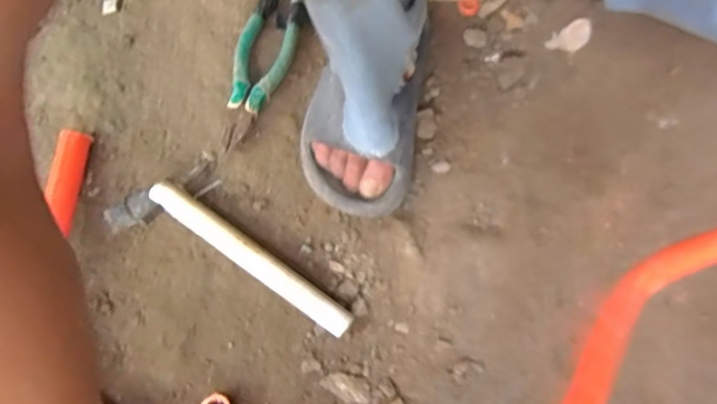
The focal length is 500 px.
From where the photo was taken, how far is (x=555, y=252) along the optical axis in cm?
51.4

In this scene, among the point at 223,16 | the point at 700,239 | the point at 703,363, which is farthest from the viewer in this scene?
the point at 223,16

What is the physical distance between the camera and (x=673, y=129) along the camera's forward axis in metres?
0.556

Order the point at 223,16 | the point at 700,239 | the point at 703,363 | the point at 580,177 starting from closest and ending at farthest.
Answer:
the point at 700,239, the point at 703,363, the point at 580,177, the point at 223,16

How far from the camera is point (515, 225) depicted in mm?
530

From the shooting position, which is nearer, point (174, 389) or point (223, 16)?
point (174, 389)

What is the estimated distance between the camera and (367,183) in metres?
0.538

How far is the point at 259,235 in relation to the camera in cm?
55.5

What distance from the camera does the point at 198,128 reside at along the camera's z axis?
591 millimetres

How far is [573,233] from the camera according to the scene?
518 millimetres

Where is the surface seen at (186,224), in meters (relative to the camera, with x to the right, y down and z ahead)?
(-0.169, 0.025, 0.540)

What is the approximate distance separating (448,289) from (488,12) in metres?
0.376

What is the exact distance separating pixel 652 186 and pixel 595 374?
0.313 meters

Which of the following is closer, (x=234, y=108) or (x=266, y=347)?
(x=266, y=347)

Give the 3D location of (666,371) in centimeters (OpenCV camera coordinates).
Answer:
(31.2, 17.1, 46.1)

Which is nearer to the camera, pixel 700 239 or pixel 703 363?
pixel 700 239

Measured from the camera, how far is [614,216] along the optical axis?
0.521 metres

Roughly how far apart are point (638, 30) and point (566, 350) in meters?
0.413

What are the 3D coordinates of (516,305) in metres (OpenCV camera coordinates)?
(0.165, 0.107, 0.500)

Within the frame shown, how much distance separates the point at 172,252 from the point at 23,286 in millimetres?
320

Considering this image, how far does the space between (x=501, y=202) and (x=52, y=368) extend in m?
0.427

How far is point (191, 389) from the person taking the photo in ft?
1.617

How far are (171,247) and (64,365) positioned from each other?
1.017 feet
